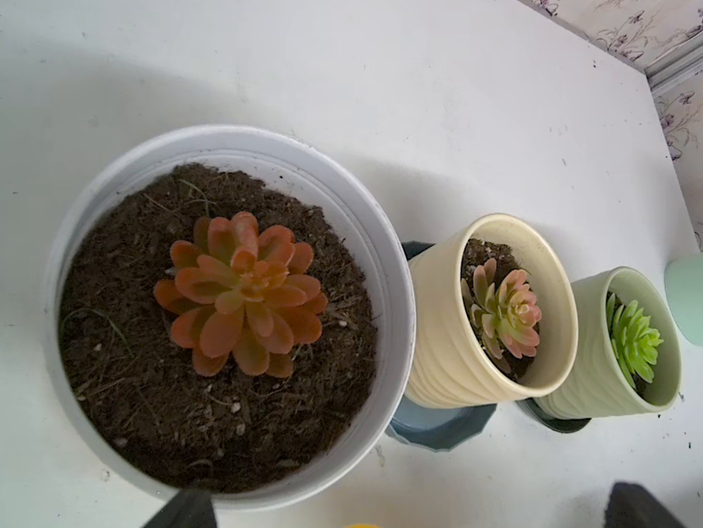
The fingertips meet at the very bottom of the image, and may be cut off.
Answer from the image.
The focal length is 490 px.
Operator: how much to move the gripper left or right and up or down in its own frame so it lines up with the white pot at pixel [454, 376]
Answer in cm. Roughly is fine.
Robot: right: 2, down: 10
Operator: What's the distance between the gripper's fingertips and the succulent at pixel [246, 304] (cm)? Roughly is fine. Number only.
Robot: 11
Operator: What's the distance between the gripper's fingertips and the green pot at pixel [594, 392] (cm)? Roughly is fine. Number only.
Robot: 29
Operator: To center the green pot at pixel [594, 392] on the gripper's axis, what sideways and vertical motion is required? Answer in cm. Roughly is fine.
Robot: right: 13, down: 17
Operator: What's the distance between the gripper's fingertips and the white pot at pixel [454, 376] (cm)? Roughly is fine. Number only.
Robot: 18
